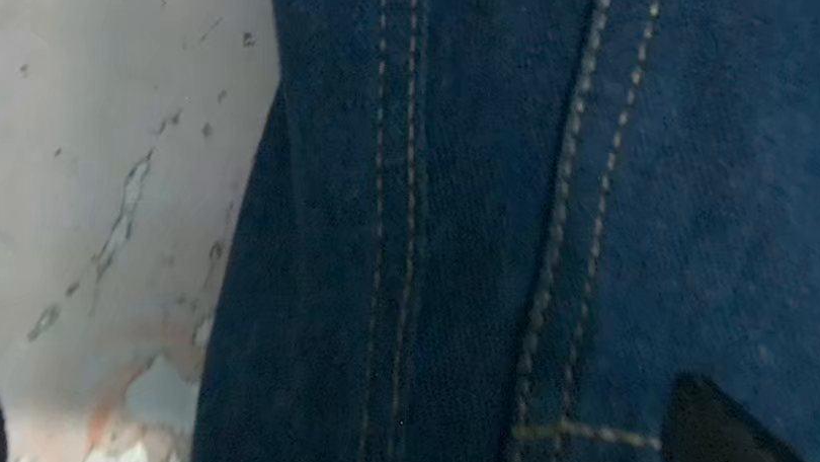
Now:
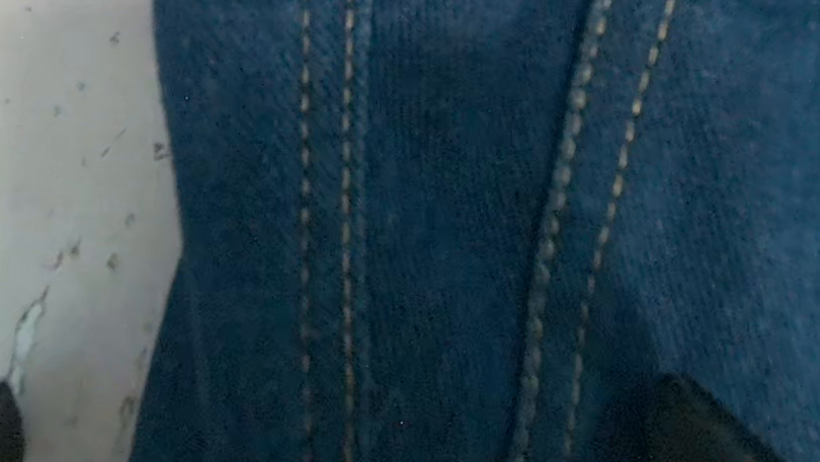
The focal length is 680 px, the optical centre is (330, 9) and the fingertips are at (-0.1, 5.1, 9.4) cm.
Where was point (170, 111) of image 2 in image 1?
out of view
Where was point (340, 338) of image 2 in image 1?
[400, 186]
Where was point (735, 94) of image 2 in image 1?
out of view
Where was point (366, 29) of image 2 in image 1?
out of view
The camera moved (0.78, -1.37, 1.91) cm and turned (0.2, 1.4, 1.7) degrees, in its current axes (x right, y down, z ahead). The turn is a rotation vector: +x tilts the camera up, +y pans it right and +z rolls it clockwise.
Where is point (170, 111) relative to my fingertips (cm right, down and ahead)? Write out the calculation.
In image 1: out of view, so can't triangulate
Estimated depth ≈ 8.8 cm
Right of the camera = (x - centre x) · depth / focal length = (170 - 330) · 8.8 / 680 = -2.1 cm
Down from the camera = (y - centre y) · depth / focal length = (111 - 9) · 8.8 / 680 = 1.3 cm
From the fingertips = (right, down, depth) - fingertips = (-2.1, 1.3, 8.8) - (-0.1, 5.1, 9.4) = (-2.0, -3.8, -0.6) cm
Would the fingertips close on that exact spot? no
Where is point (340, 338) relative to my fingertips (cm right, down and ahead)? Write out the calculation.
In image 1: (400, 186)
Lens distortion: small
With the camera's turn undone = (400, 186) rotated by (-0.2, -1.4, -1.7) degrees = (389, 186)
Shift in y = 186 - 338 = -152 px
Pixels from centre = 186 - 9 = 177 px
Depth = (focal length · move down - pixels from centre · move ahead) / shift = (680 · (-1.37) - 177 · 1.91) / (-152) = (-931.6 - 338.07) / (-152) = -1269.67 / (-152) = 8.4 cm
Right of the camera ≈ 0.1 cm
Down from the camera ≈ 3.8 cm
From the fingertips = (right, down, depth) - fingertips = (0.1, 3.8, 8.4) - (-0.1, 5.1, 9.4) = (0.2, -1.3, -1.0) cm
Would the fingertips close on that exact spot? maybe
